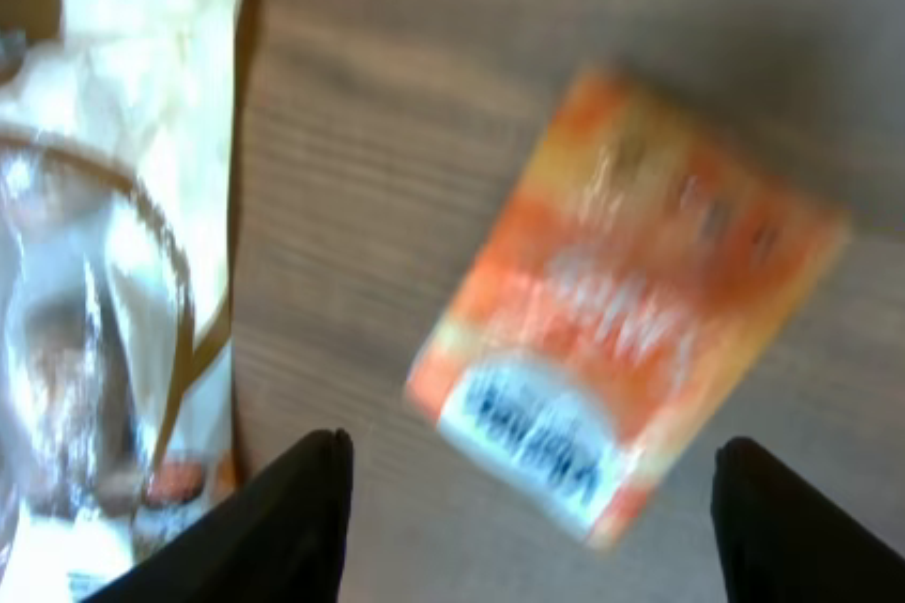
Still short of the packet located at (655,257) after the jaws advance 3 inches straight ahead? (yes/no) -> no
